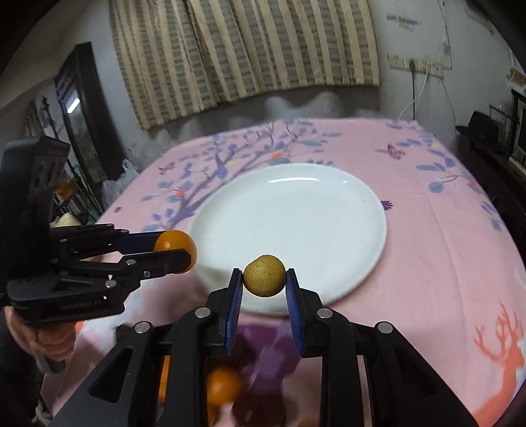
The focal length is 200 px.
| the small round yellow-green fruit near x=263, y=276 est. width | 2.6 centimeters |
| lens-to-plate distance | 27.1 centimeters |
